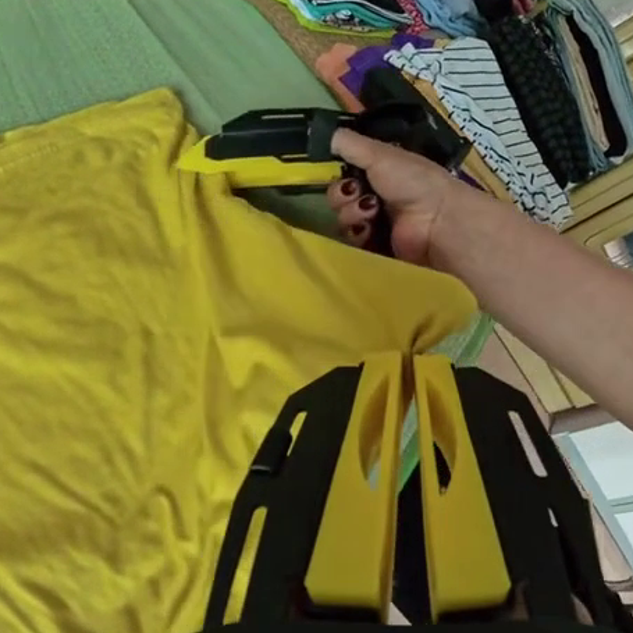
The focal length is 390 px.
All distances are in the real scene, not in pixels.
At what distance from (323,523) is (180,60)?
1.643ft

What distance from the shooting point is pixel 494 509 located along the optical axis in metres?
0.066

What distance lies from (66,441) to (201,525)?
10.0cm

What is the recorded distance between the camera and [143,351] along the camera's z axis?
10.00 inches

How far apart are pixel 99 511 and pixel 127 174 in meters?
0.247

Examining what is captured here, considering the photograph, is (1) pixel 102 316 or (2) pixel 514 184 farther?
(2) pixel 514 184

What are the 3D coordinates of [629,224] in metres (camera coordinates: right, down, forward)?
(0.992, -0.341, 1.001)

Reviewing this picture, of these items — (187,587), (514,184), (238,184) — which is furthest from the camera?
(514,184)

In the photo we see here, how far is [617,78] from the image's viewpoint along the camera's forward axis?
0.589 m

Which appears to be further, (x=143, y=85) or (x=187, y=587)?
(x=143, y=85)

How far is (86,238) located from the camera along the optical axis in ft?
0.865

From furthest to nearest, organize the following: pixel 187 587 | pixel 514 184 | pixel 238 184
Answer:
pixel 514 184, pixel 238 184, pixel 187 587

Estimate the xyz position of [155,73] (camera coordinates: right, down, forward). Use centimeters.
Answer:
(-18.5, -26.2, 37.5)

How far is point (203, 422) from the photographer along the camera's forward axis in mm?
259

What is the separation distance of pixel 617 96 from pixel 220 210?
0.845 metres

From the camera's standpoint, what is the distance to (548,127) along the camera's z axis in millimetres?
691

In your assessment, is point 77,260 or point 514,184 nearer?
point 77,260

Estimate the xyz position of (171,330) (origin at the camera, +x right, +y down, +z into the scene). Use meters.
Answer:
(-0.101, 0.008, 0.270)

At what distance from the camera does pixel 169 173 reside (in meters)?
0.320

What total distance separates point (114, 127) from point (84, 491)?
287 millimetres

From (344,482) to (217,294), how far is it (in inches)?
8.58

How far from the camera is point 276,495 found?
7.8 centimetres

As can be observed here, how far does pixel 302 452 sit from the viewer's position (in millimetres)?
88
